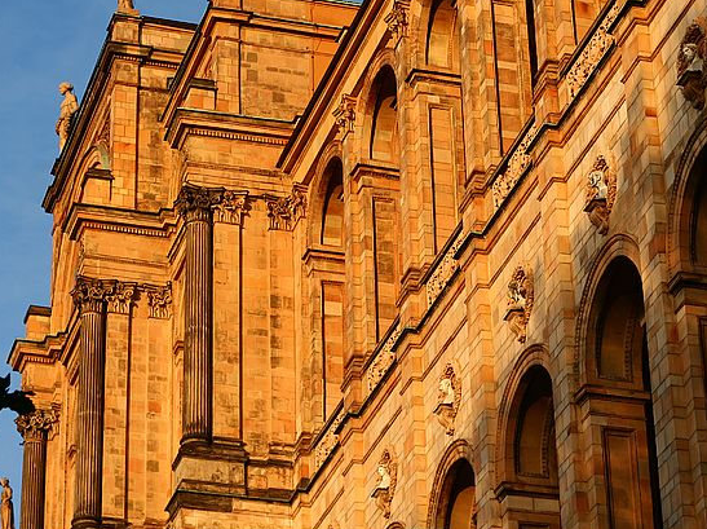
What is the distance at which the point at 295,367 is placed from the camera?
171ft

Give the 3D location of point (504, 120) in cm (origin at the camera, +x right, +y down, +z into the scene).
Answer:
(243, -230, 4135)

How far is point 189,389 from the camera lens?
5147 centimetres

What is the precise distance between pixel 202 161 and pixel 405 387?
1193 cm

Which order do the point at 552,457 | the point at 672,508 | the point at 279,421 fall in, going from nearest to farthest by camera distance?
the point at 672,508 < the point at 552,457 < the point at 279,421

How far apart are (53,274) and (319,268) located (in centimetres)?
1731

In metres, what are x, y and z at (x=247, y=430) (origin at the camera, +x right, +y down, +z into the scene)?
(-2.10, 3.27, 51.14)

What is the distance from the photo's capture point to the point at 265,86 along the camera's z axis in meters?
55.6

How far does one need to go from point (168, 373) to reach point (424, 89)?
46.6 ft

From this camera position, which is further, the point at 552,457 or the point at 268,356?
the point at 268,356

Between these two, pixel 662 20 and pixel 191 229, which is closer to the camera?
pixel 662 20

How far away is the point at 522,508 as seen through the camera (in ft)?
125

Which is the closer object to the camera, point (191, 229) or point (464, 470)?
point (464, 470)

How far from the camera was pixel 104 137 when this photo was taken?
62.8 meters

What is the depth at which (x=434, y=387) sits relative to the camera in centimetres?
4230

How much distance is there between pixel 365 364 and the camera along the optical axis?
4627 cm

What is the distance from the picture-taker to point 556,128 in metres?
37.5

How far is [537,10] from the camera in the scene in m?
39.5

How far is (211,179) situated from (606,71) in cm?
1893

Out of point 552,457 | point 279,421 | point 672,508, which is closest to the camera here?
point 672,508

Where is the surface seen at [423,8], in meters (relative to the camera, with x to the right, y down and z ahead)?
(1.26, -4.63, 46.65)

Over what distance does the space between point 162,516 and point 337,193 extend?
8.59 metres

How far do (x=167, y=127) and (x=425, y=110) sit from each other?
12.5 meters
